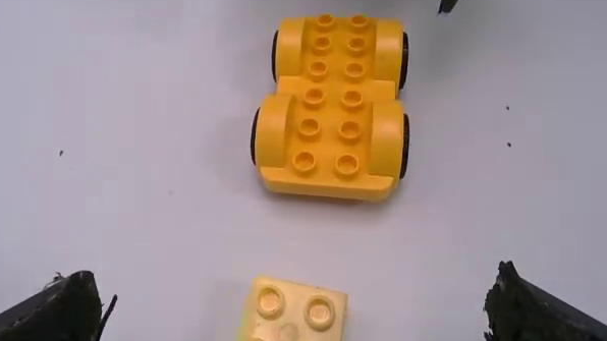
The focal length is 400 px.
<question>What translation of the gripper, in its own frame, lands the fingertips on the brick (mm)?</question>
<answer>The brick is 1 mm to the left, 33 mm down and 14 mm forward.</answer>
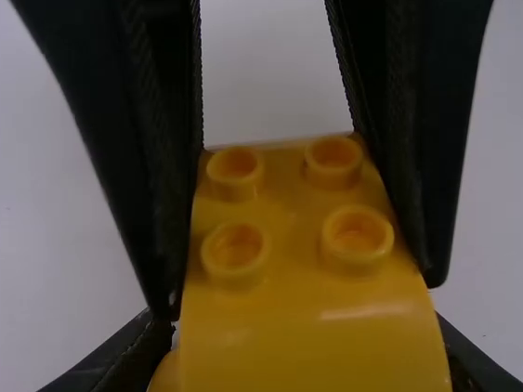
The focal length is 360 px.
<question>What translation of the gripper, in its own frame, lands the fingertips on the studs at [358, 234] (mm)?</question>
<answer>The studs at [358, 234] is 12 mm to the right, 42 mm up and 22 mm back.</answer>
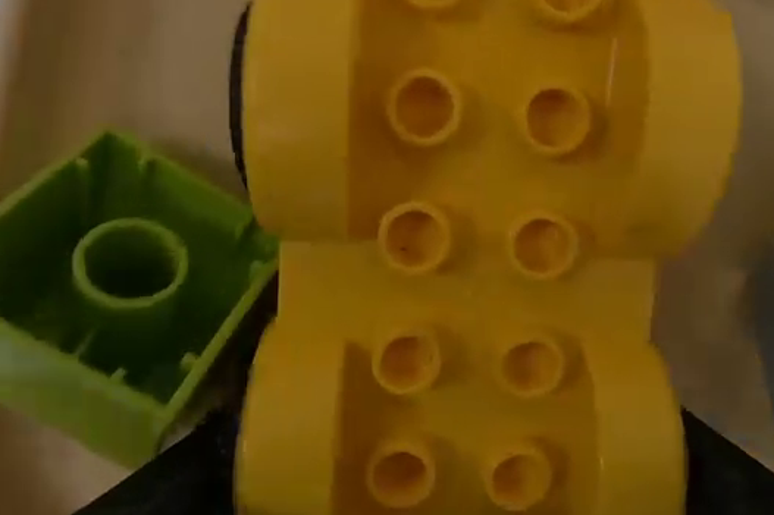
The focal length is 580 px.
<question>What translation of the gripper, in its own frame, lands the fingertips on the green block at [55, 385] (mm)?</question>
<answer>The green block at [55, 385] is 51 mm to the left, 22 mm up and 13 mm back.</answer>
